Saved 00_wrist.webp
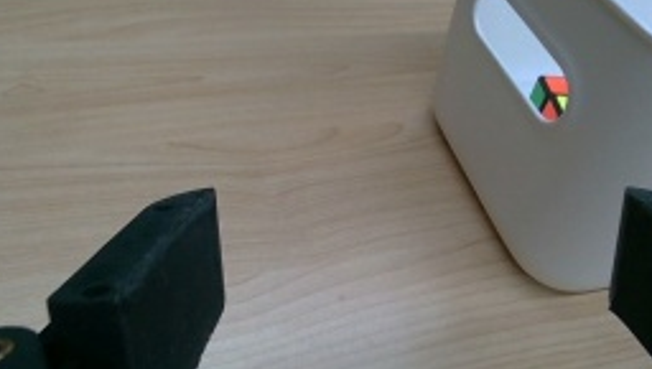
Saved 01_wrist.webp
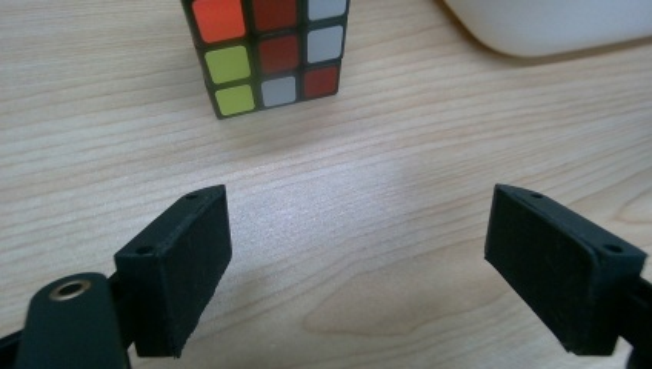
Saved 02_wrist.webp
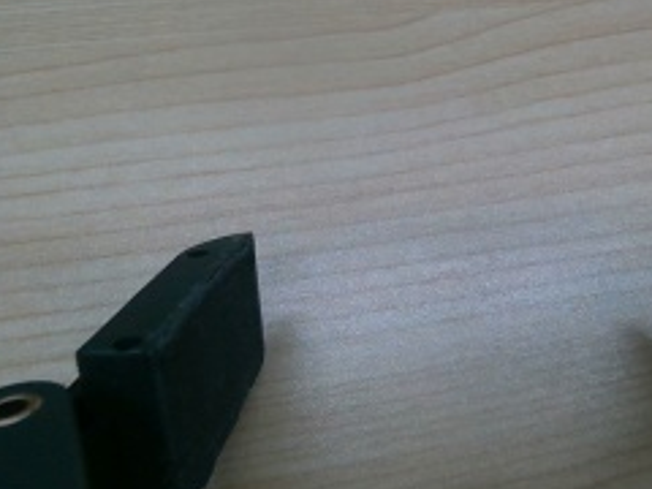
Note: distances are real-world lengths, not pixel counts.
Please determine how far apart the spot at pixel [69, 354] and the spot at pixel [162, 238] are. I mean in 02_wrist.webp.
~26 mm
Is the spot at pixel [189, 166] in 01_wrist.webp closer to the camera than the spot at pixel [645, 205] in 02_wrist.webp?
no
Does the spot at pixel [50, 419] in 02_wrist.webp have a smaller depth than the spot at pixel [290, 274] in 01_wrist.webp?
yes
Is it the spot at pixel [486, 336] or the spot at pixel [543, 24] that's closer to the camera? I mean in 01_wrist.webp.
the spot at pixel [486, 336]
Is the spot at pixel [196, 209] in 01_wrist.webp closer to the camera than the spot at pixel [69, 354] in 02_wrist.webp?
yes
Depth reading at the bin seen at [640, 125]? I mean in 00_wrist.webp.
~189 mm
